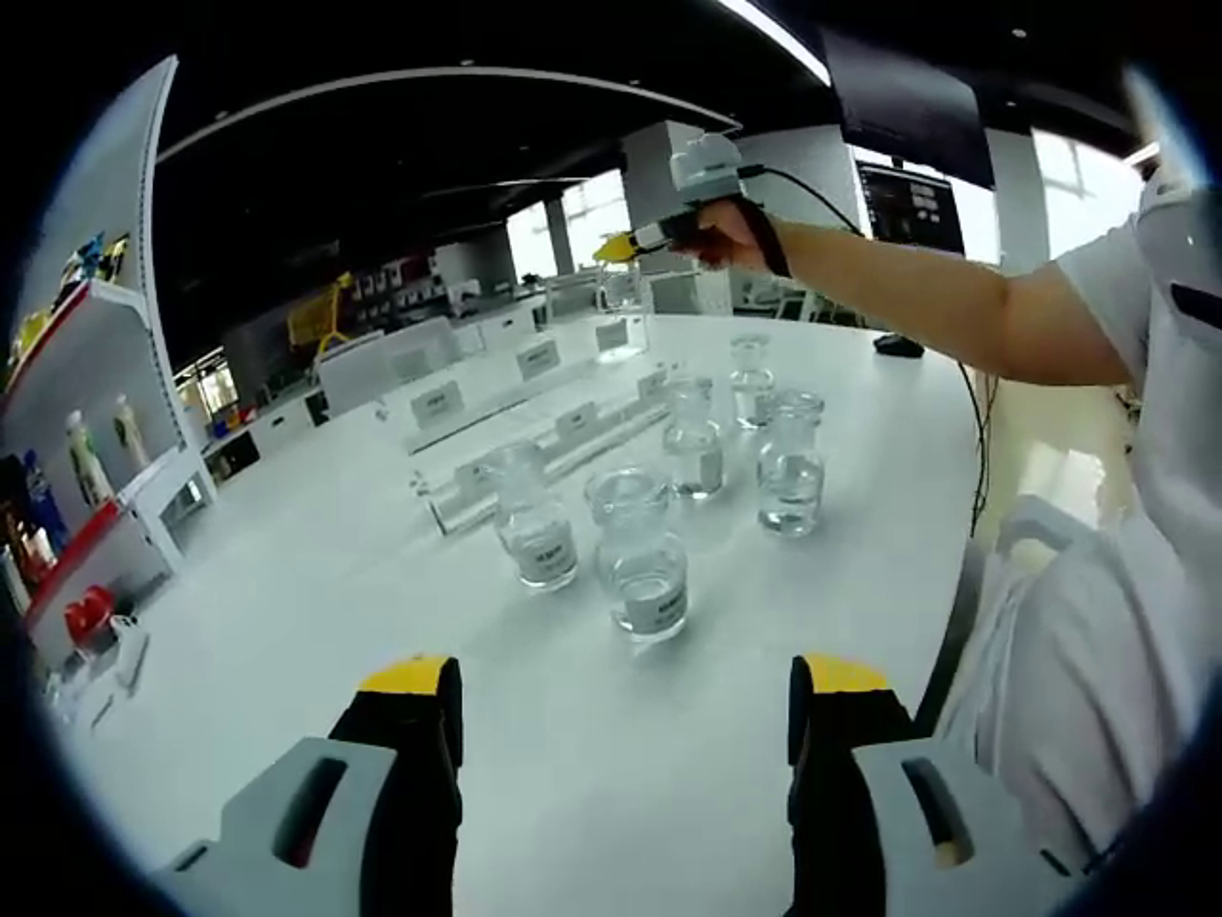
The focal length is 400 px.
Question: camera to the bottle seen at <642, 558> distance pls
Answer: 18.5 centimetres from the camera.

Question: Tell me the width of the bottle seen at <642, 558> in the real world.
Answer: Looks like 4.2 centimetres.

